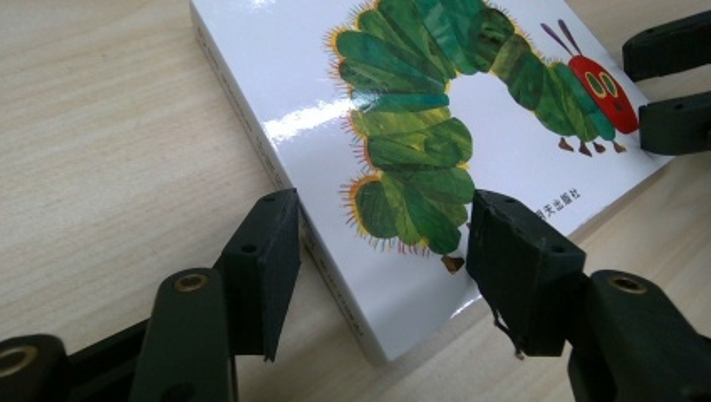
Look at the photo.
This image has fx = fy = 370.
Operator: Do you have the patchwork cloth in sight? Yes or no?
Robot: No.
Operator: Depth of point (371, 250) from the viewer?
Robot: 93mm.
Operator: Tell me the distance from the viewpoint to point (354, 108).
Robot: 107mm.
